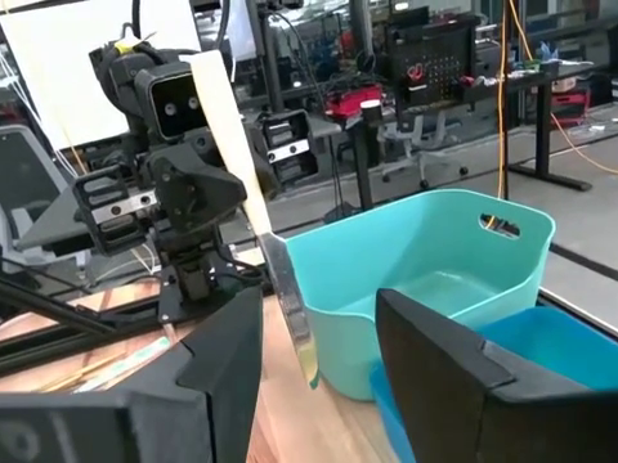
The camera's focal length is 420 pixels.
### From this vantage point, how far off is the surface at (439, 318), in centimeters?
8.6

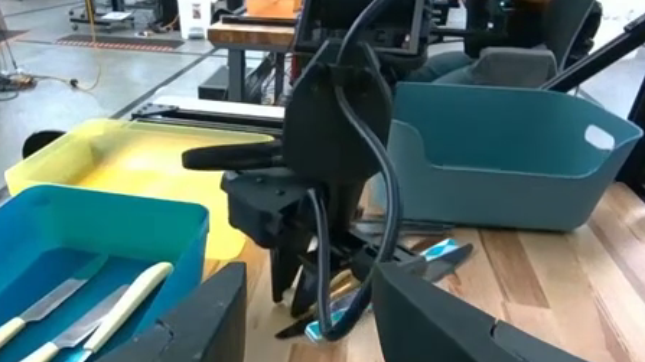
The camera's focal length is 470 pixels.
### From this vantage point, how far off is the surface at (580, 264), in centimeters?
50.9

